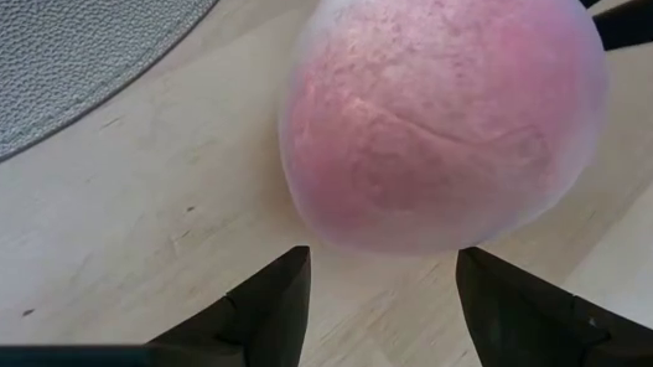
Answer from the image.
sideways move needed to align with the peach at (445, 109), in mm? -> About 11 millimetres right.
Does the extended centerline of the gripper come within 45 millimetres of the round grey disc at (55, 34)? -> no
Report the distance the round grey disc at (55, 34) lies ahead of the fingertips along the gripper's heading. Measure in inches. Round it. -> 1 inch along the approach axis.
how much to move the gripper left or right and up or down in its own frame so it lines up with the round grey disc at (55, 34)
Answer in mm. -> It's 92 millimetres left and 60 millimetres up in the gripper's frame.
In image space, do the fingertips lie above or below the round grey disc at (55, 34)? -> In the picture, the fingertips are below the round grey disc at (55, 34).
